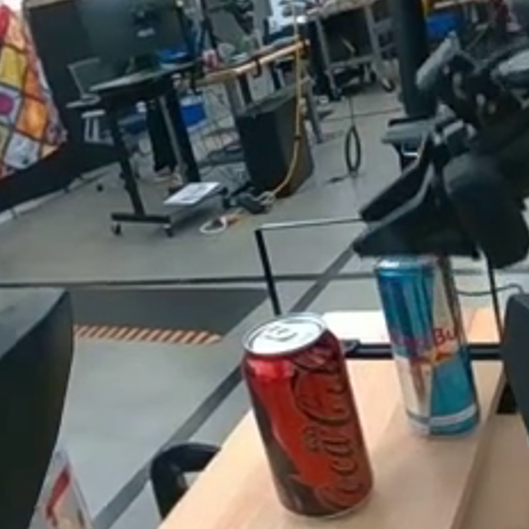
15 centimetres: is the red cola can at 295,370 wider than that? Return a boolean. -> false
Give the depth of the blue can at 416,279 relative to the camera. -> Estimated at 50.4 centimetres.
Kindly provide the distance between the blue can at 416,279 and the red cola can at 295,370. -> 11.3 centimetres
